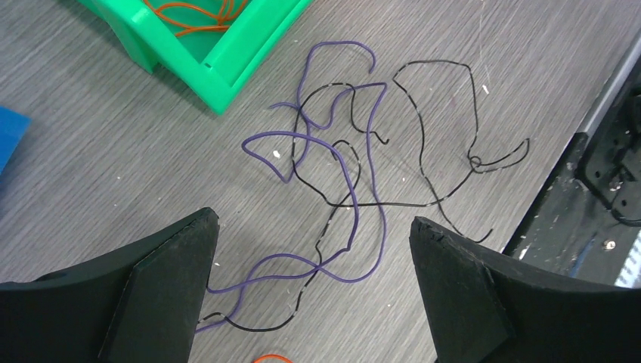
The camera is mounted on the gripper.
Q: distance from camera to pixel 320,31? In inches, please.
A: 9.3 inches
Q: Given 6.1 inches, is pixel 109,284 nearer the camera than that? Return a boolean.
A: true
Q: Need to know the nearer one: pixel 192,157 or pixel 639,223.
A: pixel 192,157
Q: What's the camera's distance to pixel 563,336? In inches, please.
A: 2.3 inches
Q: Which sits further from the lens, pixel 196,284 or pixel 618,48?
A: pixel 618,48
